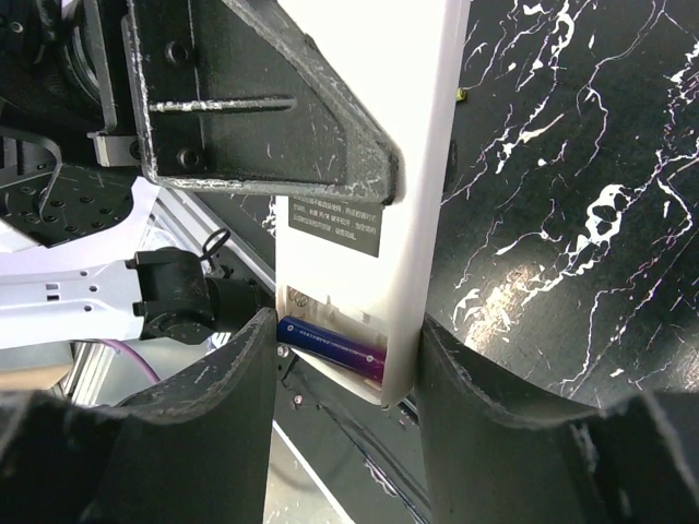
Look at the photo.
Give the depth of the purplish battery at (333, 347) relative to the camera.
131 millimetres
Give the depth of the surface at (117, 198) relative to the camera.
234 millimetres
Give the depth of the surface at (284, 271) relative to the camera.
142 millimetres
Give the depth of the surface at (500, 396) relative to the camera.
75 millimetres
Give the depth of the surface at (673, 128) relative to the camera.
283 millimetres
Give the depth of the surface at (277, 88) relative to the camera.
109 millimetres
